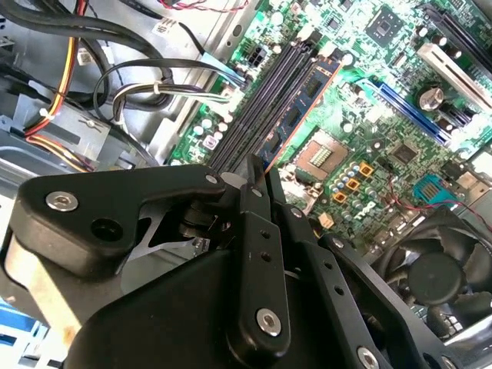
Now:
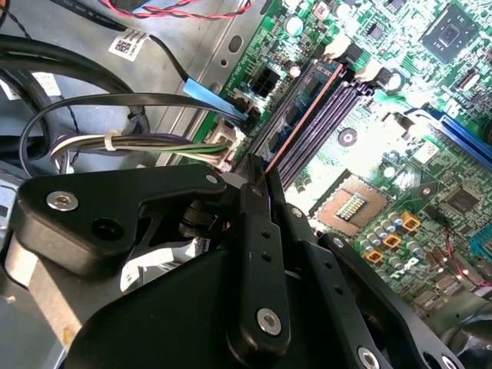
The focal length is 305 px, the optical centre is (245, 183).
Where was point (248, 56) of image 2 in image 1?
[246, 39]
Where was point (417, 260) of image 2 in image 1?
[374, 204]
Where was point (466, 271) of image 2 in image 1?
[410, 212]
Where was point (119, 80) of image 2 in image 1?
[157, 50]
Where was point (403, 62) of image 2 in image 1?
[353, 46]
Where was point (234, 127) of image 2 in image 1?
[235, 87]
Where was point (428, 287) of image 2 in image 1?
[384, 228]
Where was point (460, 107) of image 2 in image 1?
[396, 80]
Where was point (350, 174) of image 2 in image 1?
[319, 128]
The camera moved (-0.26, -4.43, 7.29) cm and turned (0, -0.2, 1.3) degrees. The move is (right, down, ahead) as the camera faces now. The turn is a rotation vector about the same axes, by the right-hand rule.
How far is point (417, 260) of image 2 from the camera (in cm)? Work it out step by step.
Match in image 1: (374, 204)
Lens distortion: small
Without the rotation = (374, 204) rotated by (0, 0.2, -1.3) degrees = (376, 201)
Shift in y = 201 − 260 = -59 px
Pixels from centre = 201 − 183 = 18 px
Depth = (focal length × move down − pixels from centre × move ahead) ÷ shift = (305 × (-4.43) − 18 × 7.29) ÷ (-59) = (-1351.15 − 131.22) ÷ (-59) = -1482.37 ÷ (-59) = 25.1 cm
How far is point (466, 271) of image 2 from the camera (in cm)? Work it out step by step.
Match in image 1: (410, 212)
Lens distortion: small
Without the rotation = (410, 212) rotated by (0, 0.2, -1.3) degrees = (412, 208)
Shift in y = 208 − 271 = -63 px
Pixels from centre = 208 − 183 = 25 px
Depth = (focal length × move down − pixels from centre × move ahead) ÷ shift = (305 × (-4.43) − 25 × 7.29) ÷ (-63) = (-1351.15 − 182.25) ÷ (-63) = -1533.4 ÷ (-63) = 24.3 cm
